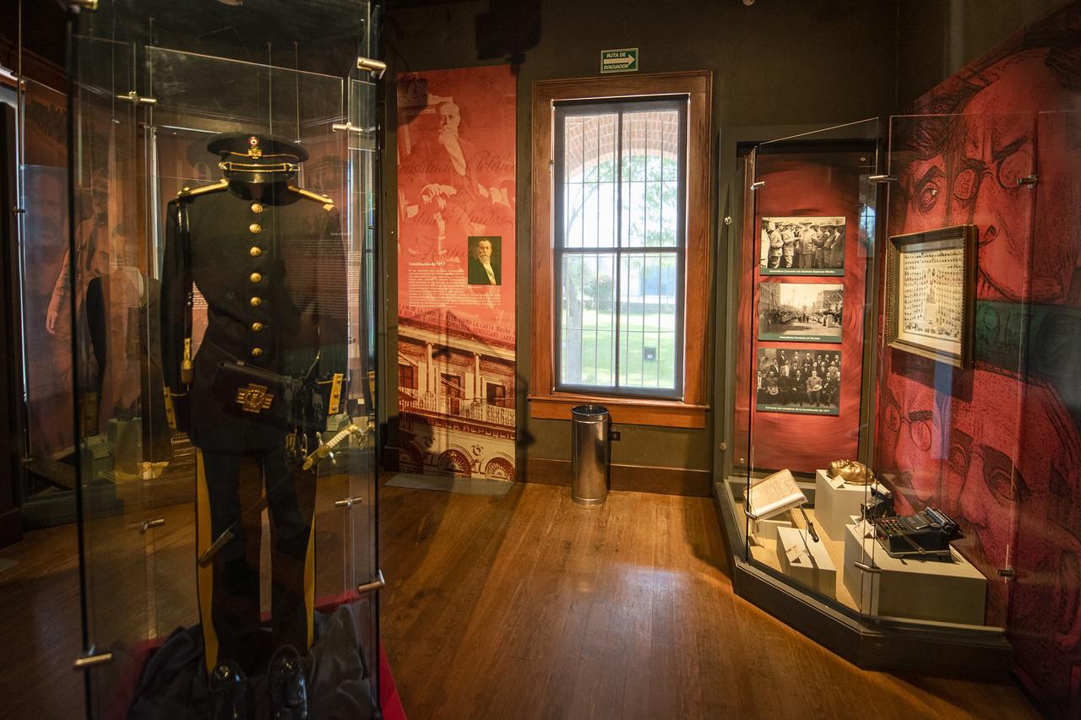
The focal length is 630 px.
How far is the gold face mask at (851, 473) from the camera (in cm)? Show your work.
Opposite edges: (827, 467), (875, 479)
Real span ≈ 20.2 cm
Span in pixels = sqrt((875 - 827)^2 + (479 - 467)^2) = 49 px
Distance = focal length * real span / span in pixels = 630 * 20.2 / 49 = 259.7 cm
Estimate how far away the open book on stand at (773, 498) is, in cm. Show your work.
Opposite edges: (746, 512), (798, 486)
Real span ≈ 27.3 cm
Span in pixels = sqrt((798 - 746)^2 + (512 - 486)^2) = 58 px
Distance = focal length * real span / span in pixels = 630 * 27.3 / 58 = 296.5 cm
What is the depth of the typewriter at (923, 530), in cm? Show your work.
Opposite edges: (874, 530), (963, 535)
Real span ≈ 33.4 cm
Span in pixels = sqrt((963 - 874)^2 + (535 - 530)^2) = 89 px
Distance = focal length * real span / span in pixels = 630 * 33.4 / 89 = 236.4 cm
